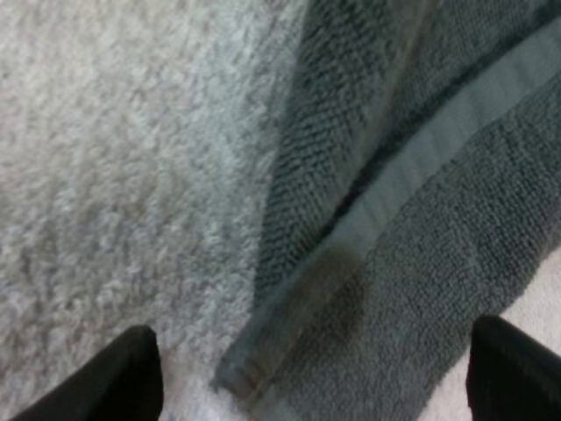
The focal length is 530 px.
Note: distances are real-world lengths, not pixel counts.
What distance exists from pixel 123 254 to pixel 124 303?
12mm

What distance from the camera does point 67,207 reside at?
4.52 inches

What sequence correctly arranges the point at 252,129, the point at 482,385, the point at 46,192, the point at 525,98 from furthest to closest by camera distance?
the point at 525,98 → the point at 252,129 → the point at 46,192 → the point at 482,385

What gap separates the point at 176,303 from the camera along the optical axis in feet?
0.44

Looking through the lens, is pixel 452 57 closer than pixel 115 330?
No

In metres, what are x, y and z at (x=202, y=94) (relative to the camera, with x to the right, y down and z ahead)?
(-0.021, -0.030, 0.128)

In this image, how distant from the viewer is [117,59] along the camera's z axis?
4.53 inches

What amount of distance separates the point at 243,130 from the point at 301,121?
0.02 m

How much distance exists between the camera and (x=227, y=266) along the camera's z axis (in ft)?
0.46

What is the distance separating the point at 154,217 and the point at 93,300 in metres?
0.02

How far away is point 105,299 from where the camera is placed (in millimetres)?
123

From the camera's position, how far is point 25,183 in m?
0.11

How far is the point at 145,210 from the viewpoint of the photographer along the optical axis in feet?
0.41

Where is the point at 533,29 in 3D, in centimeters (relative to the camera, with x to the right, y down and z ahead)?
(7.7, -6.1, 17.1)

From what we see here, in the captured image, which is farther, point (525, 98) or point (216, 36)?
point (525, 98)

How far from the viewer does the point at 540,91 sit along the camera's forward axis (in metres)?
0.17

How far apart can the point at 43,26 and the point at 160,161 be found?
36mm

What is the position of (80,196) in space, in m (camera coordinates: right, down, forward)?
(-0.046, -0.005, 0.116)

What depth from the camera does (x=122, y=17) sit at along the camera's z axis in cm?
11.4

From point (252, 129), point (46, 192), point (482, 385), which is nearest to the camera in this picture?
point (482, 385)

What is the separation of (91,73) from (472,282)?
127 mm

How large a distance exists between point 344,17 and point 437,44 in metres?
0.04
